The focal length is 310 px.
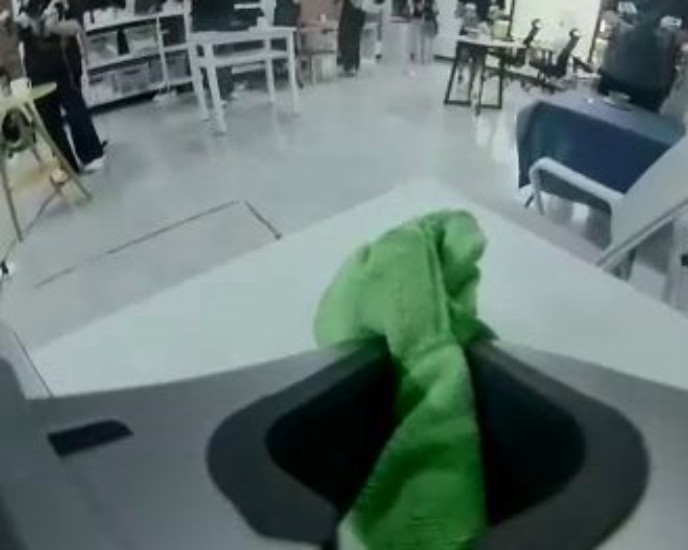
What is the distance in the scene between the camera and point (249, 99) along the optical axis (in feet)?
10.251

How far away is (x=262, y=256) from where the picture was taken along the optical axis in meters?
0.281

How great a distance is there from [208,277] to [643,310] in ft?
1.173

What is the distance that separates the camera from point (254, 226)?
1.620 meters

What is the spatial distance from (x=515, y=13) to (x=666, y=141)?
194.07 inches

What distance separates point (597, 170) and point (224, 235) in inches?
67.81

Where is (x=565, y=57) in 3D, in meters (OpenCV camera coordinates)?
(3.056, -3.010, 2.941)

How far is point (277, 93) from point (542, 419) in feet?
12.643

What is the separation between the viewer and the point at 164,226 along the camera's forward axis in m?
1.662

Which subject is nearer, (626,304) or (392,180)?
(626,304)

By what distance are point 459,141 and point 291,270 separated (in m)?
2.414

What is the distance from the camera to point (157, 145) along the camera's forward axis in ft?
7.900

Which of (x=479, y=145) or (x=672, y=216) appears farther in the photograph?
(x=479, y=145)

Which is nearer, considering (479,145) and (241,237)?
(241,237)

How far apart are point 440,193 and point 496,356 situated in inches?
10.38

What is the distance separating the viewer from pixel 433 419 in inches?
4.08

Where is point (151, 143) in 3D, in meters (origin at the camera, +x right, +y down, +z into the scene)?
(-1.674, -0.980, 2.440)

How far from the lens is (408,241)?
10.9 centimetres

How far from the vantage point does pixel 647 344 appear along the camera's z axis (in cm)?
16.9

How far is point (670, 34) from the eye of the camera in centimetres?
63.8

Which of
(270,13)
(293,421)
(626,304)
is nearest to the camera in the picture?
(293,421)

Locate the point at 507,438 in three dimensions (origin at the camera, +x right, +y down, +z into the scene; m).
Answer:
(0.047, 0.054, 0.089)

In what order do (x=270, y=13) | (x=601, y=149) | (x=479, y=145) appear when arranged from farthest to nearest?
(x=270, y=13) → (x=479, y=145) → (x=601, y=149)
